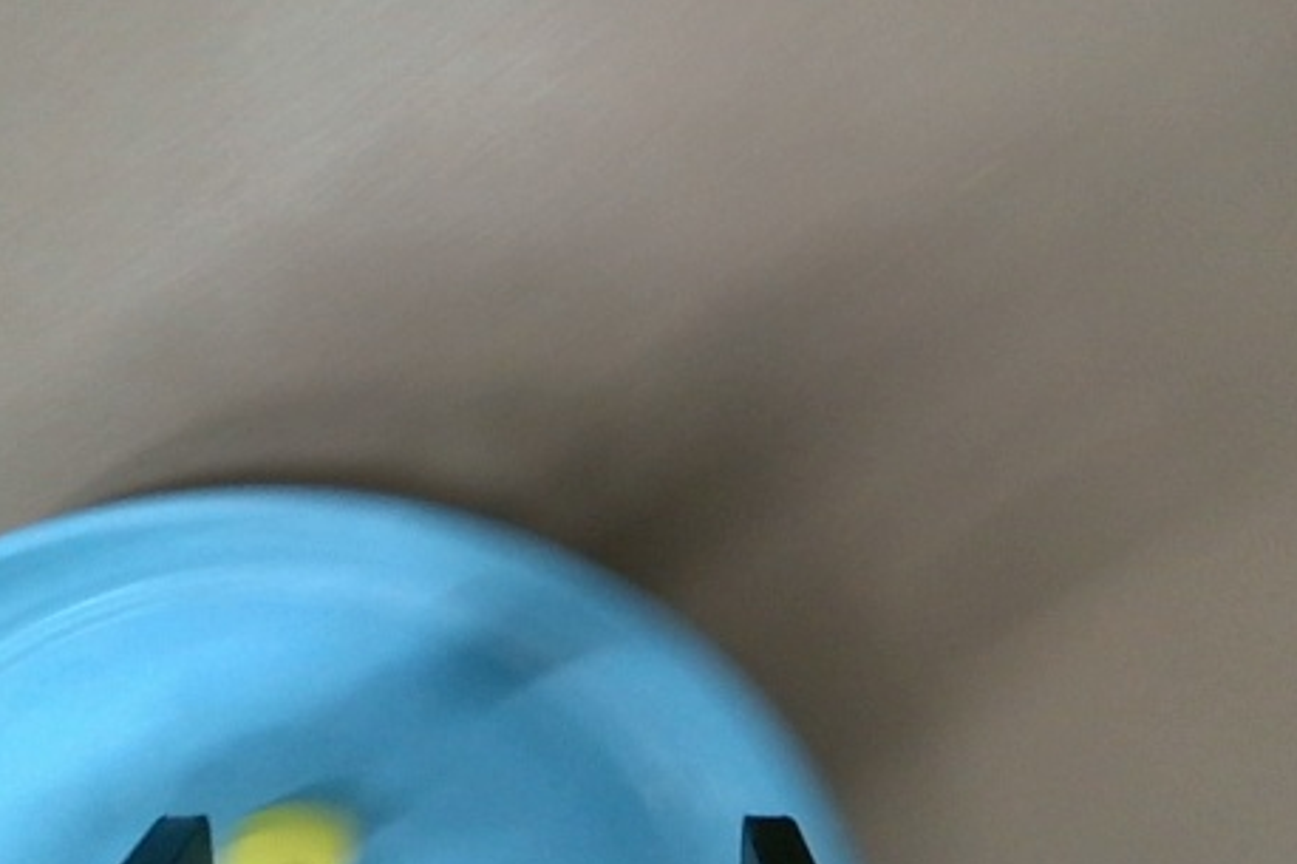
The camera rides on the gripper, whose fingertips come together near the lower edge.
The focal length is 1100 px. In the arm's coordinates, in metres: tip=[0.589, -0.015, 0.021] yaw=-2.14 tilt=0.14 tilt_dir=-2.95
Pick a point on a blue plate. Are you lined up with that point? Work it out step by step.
Blue plate: pixel (567, 709)
Spot straight below the gripper: (473, 781)
Error right in the picture ≈ 0.017 m
Error up in the picture ≈ 0.013 m
Picture right, in the arm's axes = (cos(yaw), sin(yaw)) = (cos(-2.14), sin(-2.14)) = (-0.539, -0.842)
Picture up, in the arm's axes = (-sin(yaw), cos(yaw)) = (0.842, -0.539)
Move = error right × picture right + error up × picture up = 0.017 × (-0.539, -0.842) + 0.013 × (0.842, -0.539) = (0.002, -0.021) m
Goal = tip + move = (0.589, -0.015) + (0.002, -0.021) = (0.591, -0.036) m
Distance to move = √(0.002² + (-0.021)²) = 0.021 m
Lined up (within 0.02 m)? 0.021 ≥ 0.02, so no
